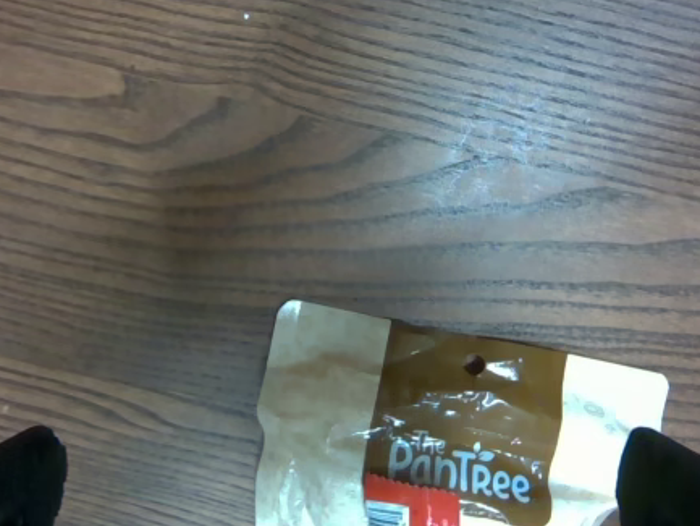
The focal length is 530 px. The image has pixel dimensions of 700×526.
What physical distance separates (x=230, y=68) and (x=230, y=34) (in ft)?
0.04

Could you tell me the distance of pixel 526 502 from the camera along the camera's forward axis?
190 mm

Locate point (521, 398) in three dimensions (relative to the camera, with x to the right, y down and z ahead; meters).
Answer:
(0.064, 0.051, 0.197)

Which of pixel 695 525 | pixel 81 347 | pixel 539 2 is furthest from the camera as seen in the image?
pixel 81 347

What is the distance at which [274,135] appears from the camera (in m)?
0.19

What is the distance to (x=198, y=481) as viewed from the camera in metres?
0.22

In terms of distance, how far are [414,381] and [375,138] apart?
0.297ft

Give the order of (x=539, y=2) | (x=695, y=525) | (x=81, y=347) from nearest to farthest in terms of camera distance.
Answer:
1. (x=695, y=525)
2. (x=539, y=2)
3. (x=81, y=347)

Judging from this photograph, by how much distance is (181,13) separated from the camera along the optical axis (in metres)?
0.18

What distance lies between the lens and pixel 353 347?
20.1 centimetres

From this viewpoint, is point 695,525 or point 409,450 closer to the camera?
point 695,525

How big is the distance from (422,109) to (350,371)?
0.10m

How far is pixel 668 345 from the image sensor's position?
205 mm

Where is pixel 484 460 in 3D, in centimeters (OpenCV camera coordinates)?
(4.9, 7.3, 19.3)

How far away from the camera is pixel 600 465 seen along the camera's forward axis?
0.20 m

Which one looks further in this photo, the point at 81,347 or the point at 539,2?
the point at 81,347

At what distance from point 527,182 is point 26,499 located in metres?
0.17

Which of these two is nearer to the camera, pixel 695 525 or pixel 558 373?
pixel 695 525

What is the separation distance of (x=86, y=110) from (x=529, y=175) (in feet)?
0.54

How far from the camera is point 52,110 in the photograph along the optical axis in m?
0.19

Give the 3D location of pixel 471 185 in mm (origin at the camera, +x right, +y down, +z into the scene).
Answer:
(44, -28, 194)

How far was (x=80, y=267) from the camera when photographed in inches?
7.98

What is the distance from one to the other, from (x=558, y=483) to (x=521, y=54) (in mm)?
156
